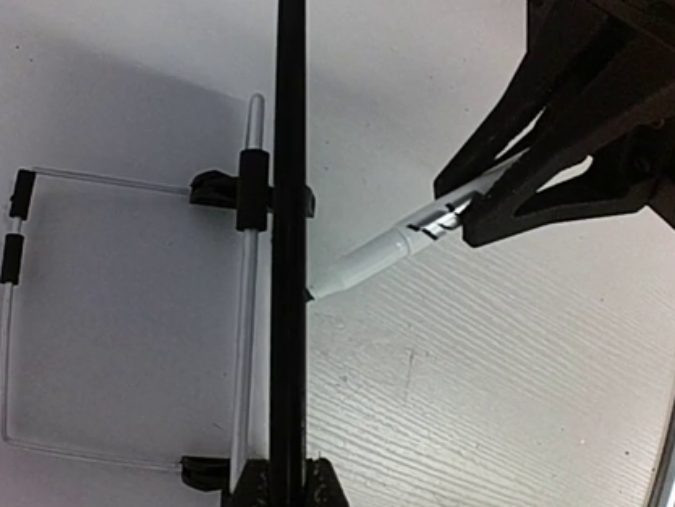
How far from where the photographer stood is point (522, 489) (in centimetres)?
33.5

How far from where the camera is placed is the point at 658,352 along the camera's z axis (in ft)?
1.332

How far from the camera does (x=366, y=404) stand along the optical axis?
318mm

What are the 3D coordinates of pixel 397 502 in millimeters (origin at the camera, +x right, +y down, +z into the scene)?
(37, 149, 307)

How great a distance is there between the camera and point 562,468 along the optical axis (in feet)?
1.144

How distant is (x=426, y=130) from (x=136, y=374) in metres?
0.254

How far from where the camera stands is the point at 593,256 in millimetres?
407

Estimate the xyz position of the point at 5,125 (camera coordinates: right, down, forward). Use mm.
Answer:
(-203, -75, 288)

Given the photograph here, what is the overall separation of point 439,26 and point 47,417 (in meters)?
0.399

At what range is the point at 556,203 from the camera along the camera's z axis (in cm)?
16.3

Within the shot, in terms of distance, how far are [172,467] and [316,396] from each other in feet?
0.296

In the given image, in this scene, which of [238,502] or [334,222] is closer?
[238,502]

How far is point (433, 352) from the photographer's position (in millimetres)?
341

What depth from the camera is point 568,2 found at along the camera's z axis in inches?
6.06

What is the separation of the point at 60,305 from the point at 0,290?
0.119ft

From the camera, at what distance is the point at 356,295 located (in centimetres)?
33.5

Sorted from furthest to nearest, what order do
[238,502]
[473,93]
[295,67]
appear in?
[473,93], [295,67], [238,502]

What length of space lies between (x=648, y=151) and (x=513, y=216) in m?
0.056

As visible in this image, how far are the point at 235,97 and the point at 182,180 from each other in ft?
0.225

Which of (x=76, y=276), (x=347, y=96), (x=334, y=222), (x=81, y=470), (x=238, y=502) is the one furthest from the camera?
(x=347, y=96)

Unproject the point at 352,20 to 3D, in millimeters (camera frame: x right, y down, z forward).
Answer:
(13, -177, 394)

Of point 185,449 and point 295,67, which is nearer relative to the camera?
point 295,67
